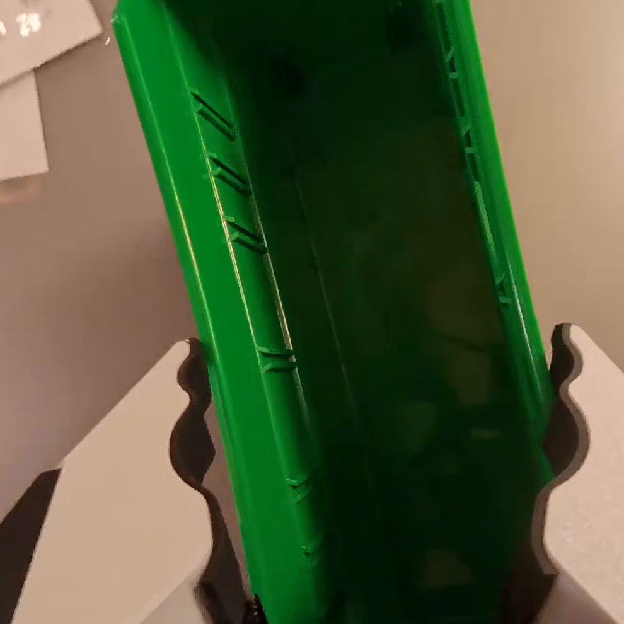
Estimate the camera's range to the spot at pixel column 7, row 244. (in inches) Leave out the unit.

13.9

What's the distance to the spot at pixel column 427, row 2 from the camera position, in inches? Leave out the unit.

8.3

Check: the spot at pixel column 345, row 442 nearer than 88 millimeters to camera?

Nope

